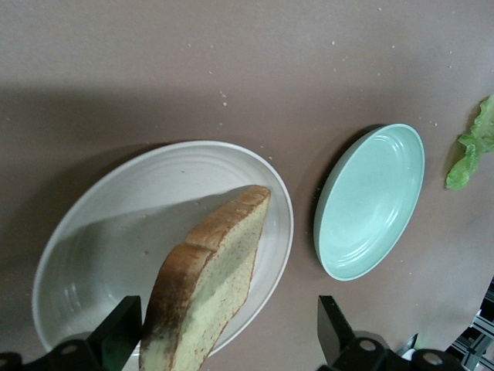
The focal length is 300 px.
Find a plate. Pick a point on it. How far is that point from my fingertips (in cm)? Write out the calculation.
Where the fingertips would meet: pixel (230, 301), depth ≈ 16.4 cm
Plate: pixel (371, 189), depth ≈ 38.5 cm
Forward = object depth - fingertip depth = 38.5 - 16.4 = 22.1 cm
Right of the fingertips ≈ 16.8 cm
Down from the fingertips ≈ -6.1 cm
Straight-line distance = √(forward² + right² + down²) = √(22.1² + 16.8² + (-6.1)²) = 28.4 cm
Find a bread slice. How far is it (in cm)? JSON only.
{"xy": [204, 276], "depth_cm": 16.5}
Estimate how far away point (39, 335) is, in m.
0.179
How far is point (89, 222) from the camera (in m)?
0.184
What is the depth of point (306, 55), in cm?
25.7
